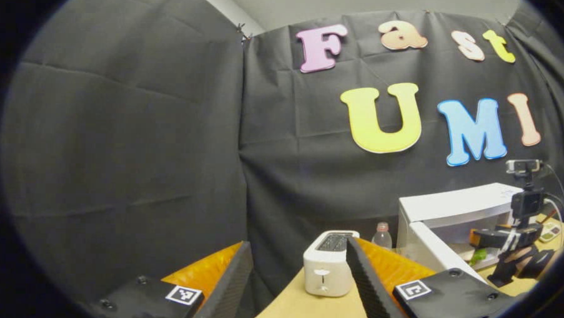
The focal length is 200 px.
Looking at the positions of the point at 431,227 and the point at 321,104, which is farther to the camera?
the point at 321,104

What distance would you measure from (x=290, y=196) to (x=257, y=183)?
6.74 inches

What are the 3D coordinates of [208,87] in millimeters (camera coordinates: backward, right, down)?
(-779, -326, -349)

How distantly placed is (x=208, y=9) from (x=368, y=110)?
1.074m

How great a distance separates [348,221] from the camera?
0.759 metres

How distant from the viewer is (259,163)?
0.905 meters

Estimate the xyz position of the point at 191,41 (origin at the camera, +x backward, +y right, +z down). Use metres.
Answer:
(-0.685, -0.420, -0.588)

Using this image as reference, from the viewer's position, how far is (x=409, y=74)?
70.7cm

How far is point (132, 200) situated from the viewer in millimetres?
455

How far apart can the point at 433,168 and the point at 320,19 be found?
1.146 m

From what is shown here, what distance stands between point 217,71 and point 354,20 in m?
0.857

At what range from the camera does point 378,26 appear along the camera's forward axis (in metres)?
0.783

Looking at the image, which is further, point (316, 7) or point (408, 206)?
point (316, 7)

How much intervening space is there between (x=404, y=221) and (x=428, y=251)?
247 millimetres

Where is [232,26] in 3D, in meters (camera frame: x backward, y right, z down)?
(-0.952, -0.328, -0.917)

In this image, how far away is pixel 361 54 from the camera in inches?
32.04

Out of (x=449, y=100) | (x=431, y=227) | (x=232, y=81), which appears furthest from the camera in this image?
(x=232, y=81)

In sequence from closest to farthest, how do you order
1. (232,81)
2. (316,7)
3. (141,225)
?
(141,225)
(232,81)
(316,7)

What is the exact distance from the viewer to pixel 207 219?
68.3 cm

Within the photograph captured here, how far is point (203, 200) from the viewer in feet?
2.260

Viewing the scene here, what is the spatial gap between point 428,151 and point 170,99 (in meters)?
1.025

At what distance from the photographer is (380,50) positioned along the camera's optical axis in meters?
0.775

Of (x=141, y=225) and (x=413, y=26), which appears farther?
(x=413, y=26)
